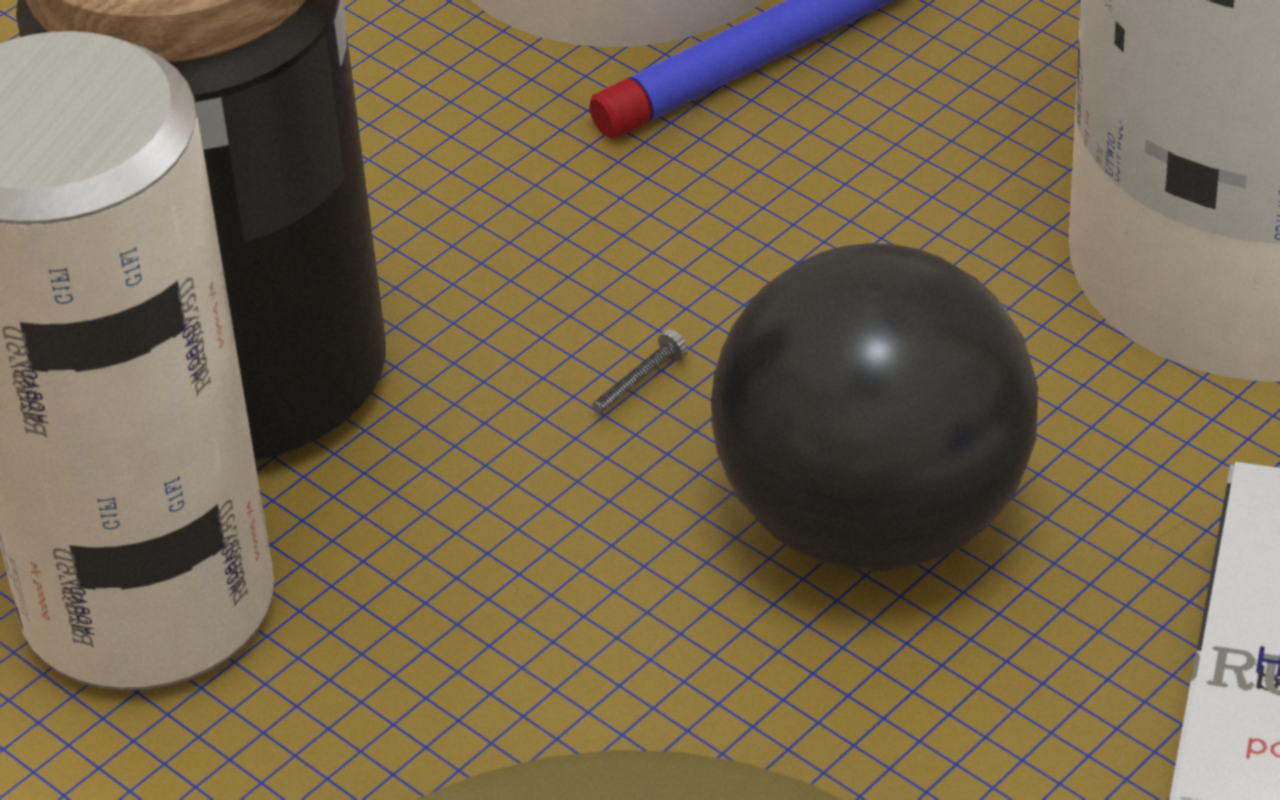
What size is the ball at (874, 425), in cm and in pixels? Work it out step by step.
Actual size ≈ 6.6 cm
Endpoints: (874, 243), (874, 570)
Size in pixels = 570 − 243 = 327 px
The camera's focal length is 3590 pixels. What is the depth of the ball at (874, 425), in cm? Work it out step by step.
Depth = focal length × actual size ÷ size in pixels = 3590 × 6.6 ÷ 327 = 72.5 cm
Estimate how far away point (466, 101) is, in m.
0.862
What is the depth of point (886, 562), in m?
0.722
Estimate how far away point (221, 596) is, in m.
0.719
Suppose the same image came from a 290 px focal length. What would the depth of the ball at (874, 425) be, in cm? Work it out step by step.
Depth = focal length × actual size ÷ size in pixels = 290 × 6.6 ÷ 327 = 5.9 cm
